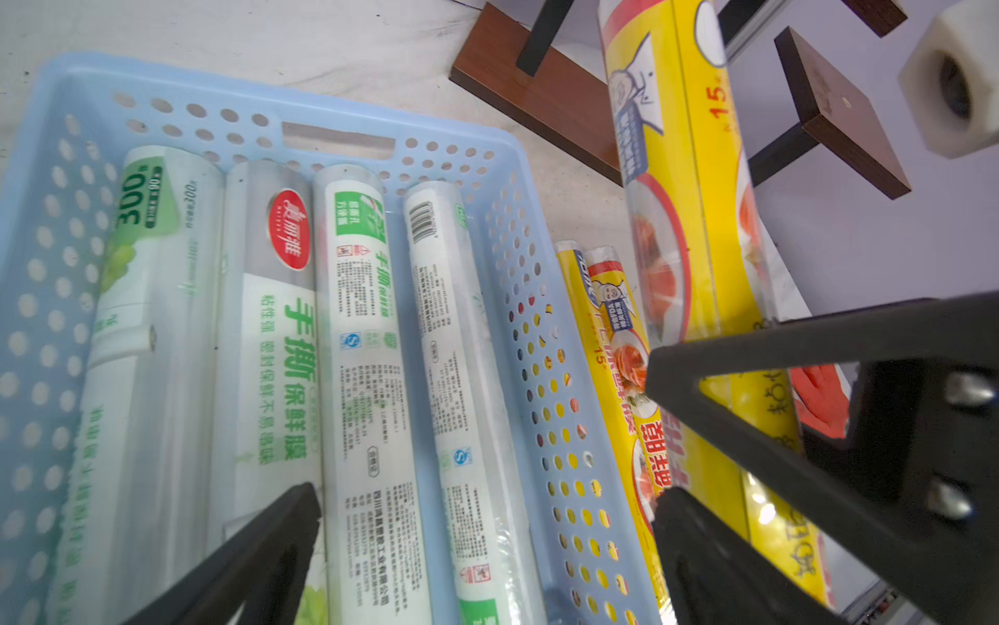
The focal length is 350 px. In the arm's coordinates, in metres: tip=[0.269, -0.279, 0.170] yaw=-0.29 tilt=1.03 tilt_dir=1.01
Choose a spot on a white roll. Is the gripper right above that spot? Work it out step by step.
White roll: pixel (497, 582)
Spot straight below the gripper: (410, 509)
Gap right in the image ≈ 0.049 m
Gap up in the image ≈ -0.031 m
Image right, in the arm's axes = (cos(yaw), sin(yaw)) = (cos(-0.29), sin(-0.29)) = (0.958, -0.286)
Image up, in the arm's axes = (-sin(yaw), cos(yaw)) = (0.286, 0.958)
Move = gap right × image right + gap up × image up = 0.049 × (0.958, -0.286) + (-0.031) × (0.286, 0.958) = (0.038, -0.044) m
New position = tip + move = (0.269, -0.279) + (0.038, -0.044) = (0.307, -0.323) m
Distance to move = √(0.038² + (-0.044)²) = 0.058 m
Lined up (within 0.02 m)? 0.058 ≥ 0.02, so no
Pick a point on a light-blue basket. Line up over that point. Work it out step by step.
Light-blue basket: pixel (105, 105)
Spot straight below the gripper: (410, 509)
Gap right in the image ≈ -0.180 m
Gap up in the image ≈ 0.170 m
Image right, in the arm's axes = (cos(yaw), sin(yaw)) = (cos(-0.29), sin(-0.29)) = (0.958, -0.286)
Image up, in the arm's axes = (-sin(yaw), cos(yaw)) = (0.286, 0.958)
Move = gap right × image right + gap up × image up = -0.180 × (0.958, -0.286) + 0.170 × (0.286, 0.958) = (-0.124, 0.214) m
New position = tip + move = (0.269, -0.279) + (-0.124, 0.214) = (0.145, -0.065) m
Distance to move = √((-0.124)² + 0.214²) = 0.247 m
Lined up before moving (within 0.02 m)? 0.247 ≥ 0.02, so no
